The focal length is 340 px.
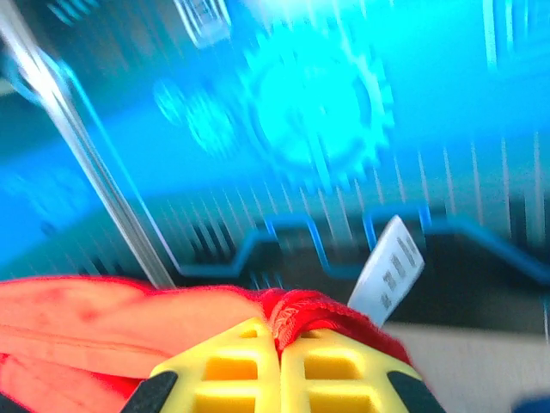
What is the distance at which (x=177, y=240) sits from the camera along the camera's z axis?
36.10 inches

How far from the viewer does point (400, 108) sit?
510 millimetres

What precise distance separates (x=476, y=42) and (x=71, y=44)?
780 millimetres

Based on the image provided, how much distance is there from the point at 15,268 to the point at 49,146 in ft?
0.950

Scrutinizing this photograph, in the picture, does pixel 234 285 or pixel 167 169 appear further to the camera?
pixel 234 285

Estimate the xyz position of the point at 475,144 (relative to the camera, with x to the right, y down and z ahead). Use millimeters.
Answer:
(292, -96, 489)

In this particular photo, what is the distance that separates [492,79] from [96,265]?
3.046 ft

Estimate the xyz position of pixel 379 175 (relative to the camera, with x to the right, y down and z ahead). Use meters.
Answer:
(0.177, -0.060, 0.576)

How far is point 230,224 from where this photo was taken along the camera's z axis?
0.795 metres

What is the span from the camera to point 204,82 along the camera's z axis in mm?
634

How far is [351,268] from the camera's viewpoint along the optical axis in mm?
704

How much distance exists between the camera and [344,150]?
1.911 ft

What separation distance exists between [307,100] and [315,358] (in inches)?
21.32

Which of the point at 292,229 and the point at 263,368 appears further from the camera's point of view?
the point at 292,229

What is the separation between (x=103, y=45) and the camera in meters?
0.692

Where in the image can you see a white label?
[391,267]

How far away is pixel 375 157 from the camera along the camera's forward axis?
564 millimetres

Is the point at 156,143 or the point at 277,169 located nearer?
the point at 277,169
